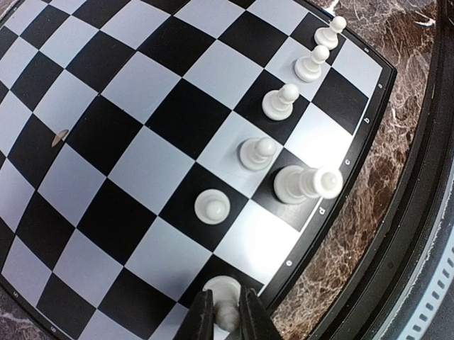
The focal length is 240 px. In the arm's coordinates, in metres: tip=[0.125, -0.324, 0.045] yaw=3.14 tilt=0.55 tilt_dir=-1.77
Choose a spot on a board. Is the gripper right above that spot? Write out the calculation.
Board: at (131, 98)
Where the gripper would land: (222, 286)
Error right in the picture ≈ -0.044 m
Error up in the picture ≈ 0.094 m
Picture right, in the arm's axes = (cos(yaw), sin(yaw)) = (cos(3.14), sin(3.14)) = (-1.000, 0.002)
Picture up, in the arm's axes = (-sin(yaw), cos(yaw)) = (-0.002, -1.000)
Move = error right × picture right + error up × picture up = -0.044 × (-1.000, 0.002) + 0.094 × (-0.002, -1.000) = (0.044, -0.094) m
Goal = tip + move = (0.125, -0.324) + (0.044, -0.094) = (0.169, -0.418) m
Length of the move = √(0.044² + (-0.094)²) = 0.104 m
Lined up (within 0.02 m)? 0.104 ≥ 0.02, so no
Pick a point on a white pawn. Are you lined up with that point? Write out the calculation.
White pawn: at (278, 102)
Where the gripper would land: (222, 286)
Error right in the picture ≈ 0.028 m
Error up in the picture ≈ 0.088 m
Picture right, in the arm's axes = (cos(yaw), sin(yaw)) = (cos(3.14), sin(3.14)) = (-1.000, 0.002)
Picture up, in the arm's axes = (-sin(yaw), cos(yaw)) = (-0.002, -1.000)
Move = error right × picture right + error up × picture up = 0.028 × (-1.000, 0.002) + 0.088 × (-0.002, -1.000) = (-0.028, -0.088) m
Goal = tip + move = (0.125, -0.324) + (-0.028, -0.088) = (0.097, -0.412) m
Length of the move = √((-0.028)² + (-0.088)²) = 0.092 m
Lined up (within 0.02 m)? 0.092 ≥ 0.02, so no
